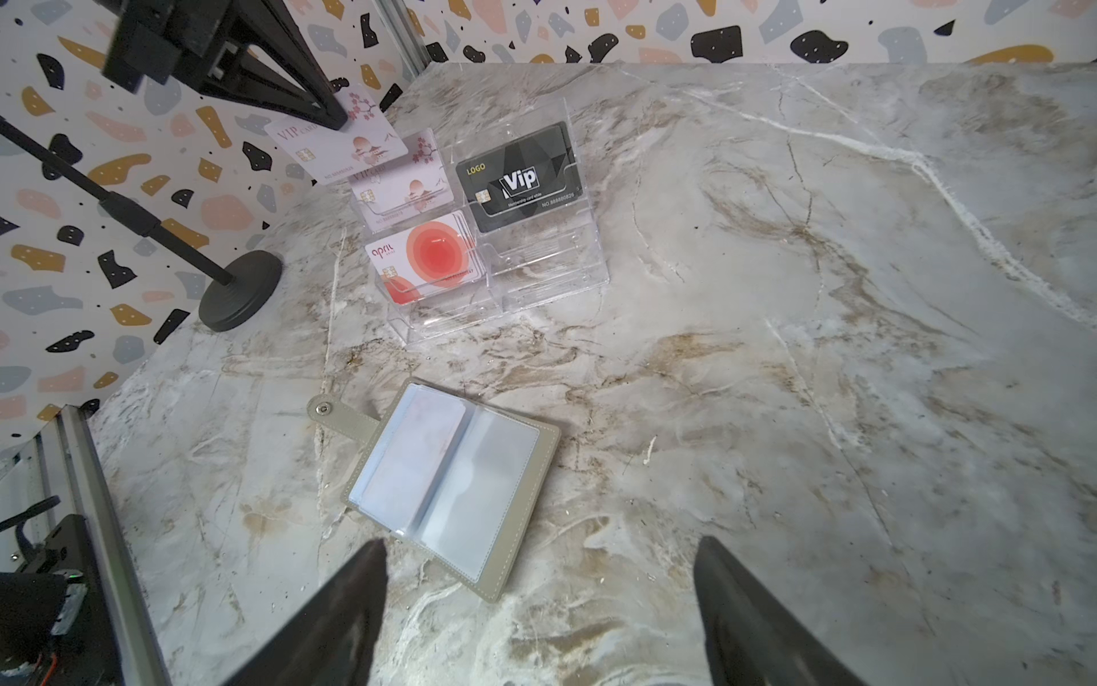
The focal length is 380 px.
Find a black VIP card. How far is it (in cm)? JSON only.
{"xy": [520, 179], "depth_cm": 30.9}
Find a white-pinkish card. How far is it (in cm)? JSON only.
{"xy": [340, 153], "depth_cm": 29.2}
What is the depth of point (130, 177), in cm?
49.2
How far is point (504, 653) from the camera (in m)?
0.22
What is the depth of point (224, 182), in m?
0.56
